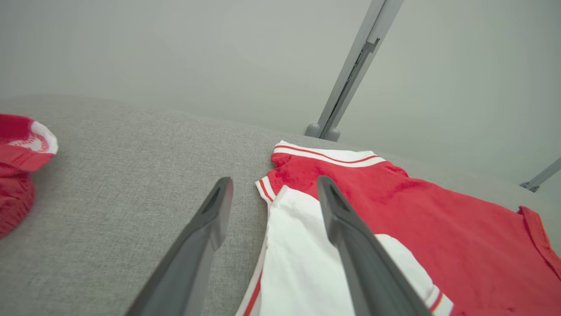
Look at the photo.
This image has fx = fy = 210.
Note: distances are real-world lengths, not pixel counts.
How far is the spot at (139, 191) located from the spot at (122, 184)?

0.6 in

Let me check the distance from the spot at (476, 298) to the spot at (186, 149).
a. 22.1 in
b. 12.4 in
c. 6.9 in

b

Distance from camera: which is greater, the spot at (506, 174) or the spot at (460, 80)?
a. the spot at (460, 80)
b. the spot at (506, 174)

b

Can you tell how far the spot at (287, 146) is from the camera?
a. 5.6 in
b. 10.5 in

b

Let me know the depth of the spot at (139, 191).
a. 7.1 in
b. 10.4 in

a

closer one? the spot at (122, 184) / the spot at (186, 149)
a. the spot at (186, 149)
b. the spot at (122, 184)

b

Q: distance between the spot at (287, 146) and the spot at (506, 174)?
a. 44.7 in
b. 64.4 in

a

Estimate how far from the lens the spot at (476, 298) is.
a. 3.3 in
b. 32.1 in
c. 15.0 in
d. 7.0 in

d

